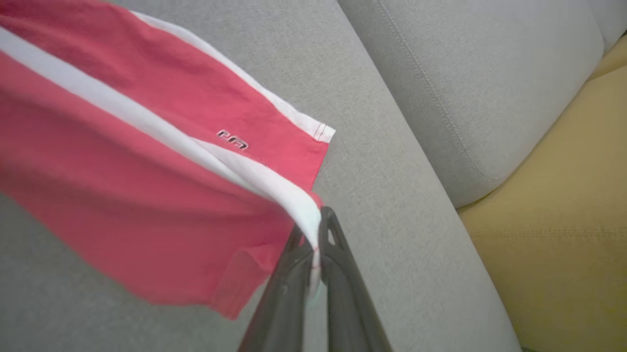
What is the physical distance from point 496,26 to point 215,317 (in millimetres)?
750

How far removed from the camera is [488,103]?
0.45 m

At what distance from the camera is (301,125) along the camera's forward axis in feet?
0.78

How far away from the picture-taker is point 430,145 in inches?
17.75

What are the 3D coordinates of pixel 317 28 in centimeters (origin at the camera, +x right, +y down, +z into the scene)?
(0.4, -21.0, 29.9)

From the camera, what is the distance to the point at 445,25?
438mm

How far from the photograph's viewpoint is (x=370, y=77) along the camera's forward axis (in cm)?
32.2

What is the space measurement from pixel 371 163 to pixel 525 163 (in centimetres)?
44.6

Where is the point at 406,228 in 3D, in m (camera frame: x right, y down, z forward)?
(0.108, 0.039, 0.282)

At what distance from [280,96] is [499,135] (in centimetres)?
44.2

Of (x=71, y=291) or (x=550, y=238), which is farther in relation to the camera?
(x=550, y=238)

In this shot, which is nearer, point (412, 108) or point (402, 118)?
point (402, 118)

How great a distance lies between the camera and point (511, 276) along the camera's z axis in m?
0.41

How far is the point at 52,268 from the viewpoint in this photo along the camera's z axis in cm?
16.2

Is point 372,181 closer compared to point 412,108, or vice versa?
point 372,181

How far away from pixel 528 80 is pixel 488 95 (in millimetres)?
188

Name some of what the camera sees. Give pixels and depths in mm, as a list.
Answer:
- yellow cushion (563, 234): 343 mm
- grey back cushion (490, 73): 465 mm

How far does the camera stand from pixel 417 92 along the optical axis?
0.43m
